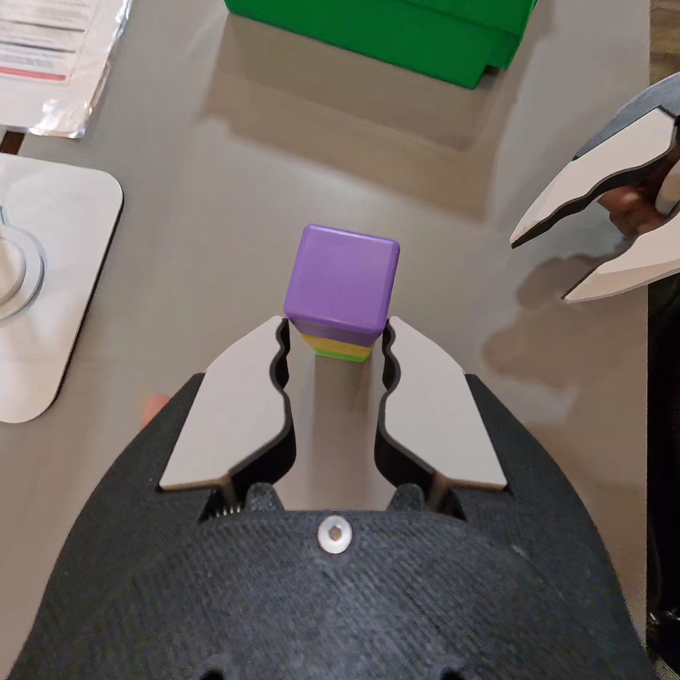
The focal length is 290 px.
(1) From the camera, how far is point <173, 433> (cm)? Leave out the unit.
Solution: 7.2
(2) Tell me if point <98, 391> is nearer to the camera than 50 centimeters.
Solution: yes
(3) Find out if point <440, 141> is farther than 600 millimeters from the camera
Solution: no
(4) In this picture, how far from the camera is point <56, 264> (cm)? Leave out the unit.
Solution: 24.6
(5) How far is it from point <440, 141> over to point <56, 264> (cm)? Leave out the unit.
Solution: 36.1
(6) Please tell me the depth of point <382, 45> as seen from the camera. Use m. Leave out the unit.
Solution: 0.268
